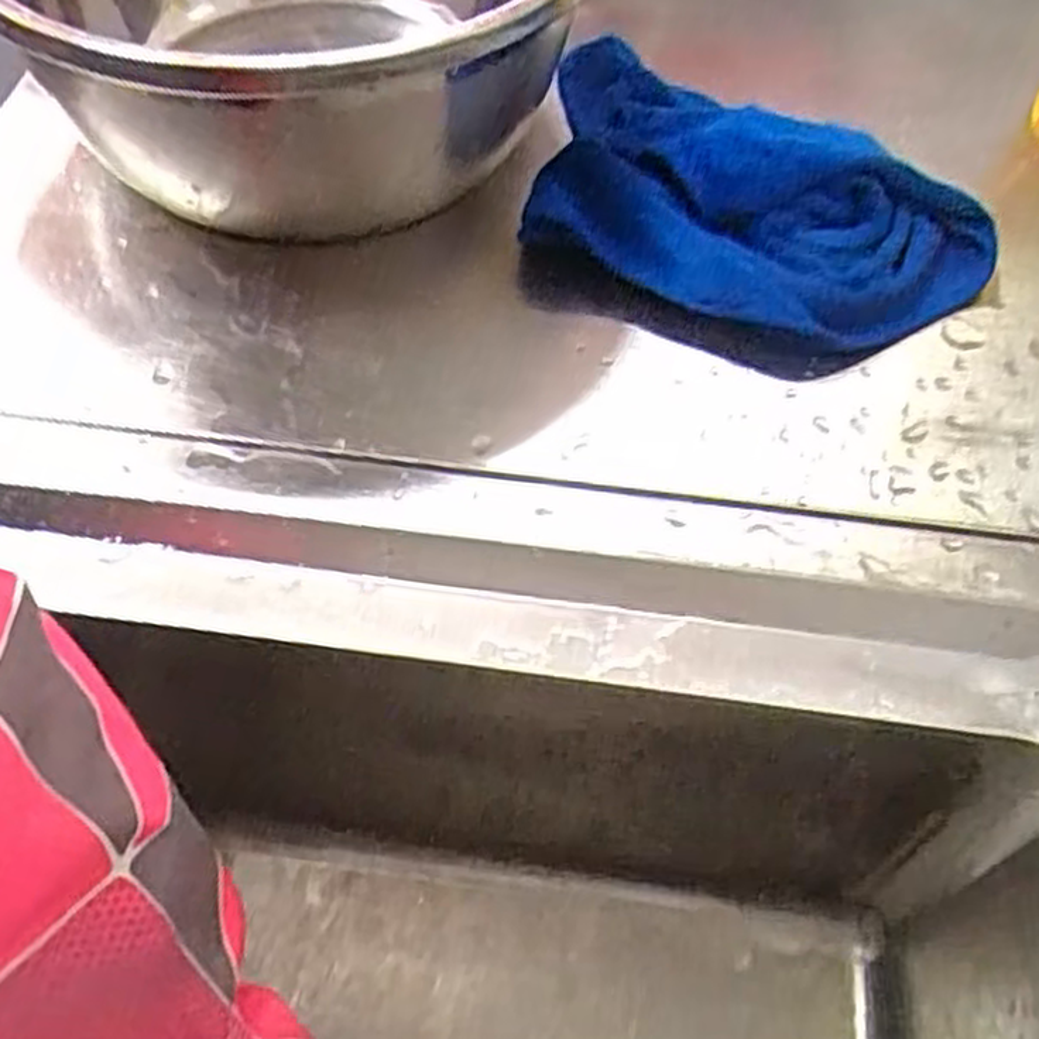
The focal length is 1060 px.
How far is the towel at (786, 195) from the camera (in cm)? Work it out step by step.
Edge pixels: (544, 163), (978, 298)
True size: about 19.2 cm
Size in the image = sqrt((978 - 544)^2 + (298 - 163)^2) = 455 px
Depth = focal length * true size / size in the image = 1060 * 19.2 / 455 = 44.7 cm
